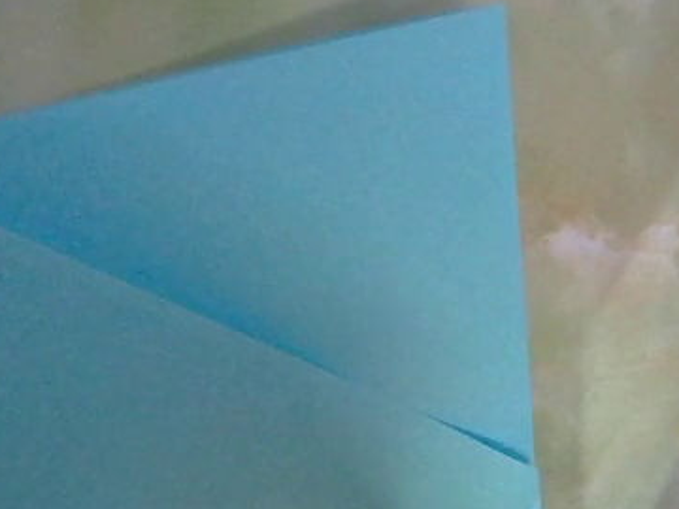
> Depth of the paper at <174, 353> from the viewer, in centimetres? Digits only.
6.5
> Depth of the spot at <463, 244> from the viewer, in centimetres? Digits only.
8.7
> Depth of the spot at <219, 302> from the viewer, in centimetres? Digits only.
6.9
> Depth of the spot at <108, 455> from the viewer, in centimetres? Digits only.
6.3
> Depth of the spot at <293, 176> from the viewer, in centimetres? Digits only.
7.1
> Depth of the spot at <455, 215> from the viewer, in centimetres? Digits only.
8.6
